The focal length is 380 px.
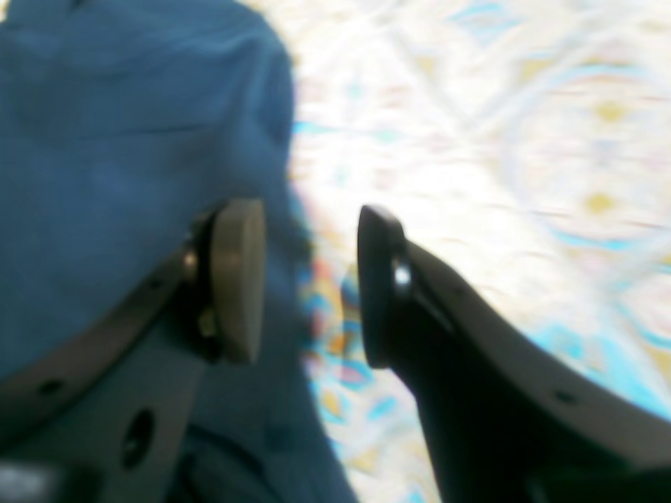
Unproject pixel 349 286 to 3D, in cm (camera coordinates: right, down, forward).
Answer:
(0.7, 1.9, 21.0)

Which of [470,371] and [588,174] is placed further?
[588,174]

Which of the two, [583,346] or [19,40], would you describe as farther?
[19,40]

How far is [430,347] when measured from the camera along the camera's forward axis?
81 mm

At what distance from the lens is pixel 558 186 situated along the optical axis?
0.653 feet

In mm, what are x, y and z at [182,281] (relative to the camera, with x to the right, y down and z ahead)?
(-34, 7, 81)

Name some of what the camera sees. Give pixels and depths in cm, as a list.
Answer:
- t-shirt [30,174]: 24.0 cm
- tabletop [555,140]: 20.0 cm

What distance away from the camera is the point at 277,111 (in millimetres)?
219

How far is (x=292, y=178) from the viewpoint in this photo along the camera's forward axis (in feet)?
0.711

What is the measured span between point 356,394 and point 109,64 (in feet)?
0.830

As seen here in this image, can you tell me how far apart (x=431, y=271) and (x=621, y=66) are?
18.8cm

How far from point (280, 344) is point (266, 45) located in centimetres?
17.3

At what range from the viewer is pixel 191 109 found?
0.226m

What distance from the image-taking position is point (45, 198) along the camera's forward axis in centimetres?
23.8

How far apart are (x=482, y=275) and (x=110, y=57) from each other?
0.261 meters

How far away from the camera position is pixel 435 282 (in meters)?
0.083

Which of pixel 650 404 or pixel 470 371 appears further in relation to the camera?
pixel 650 404

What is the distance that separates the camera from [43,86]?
0.240 metres
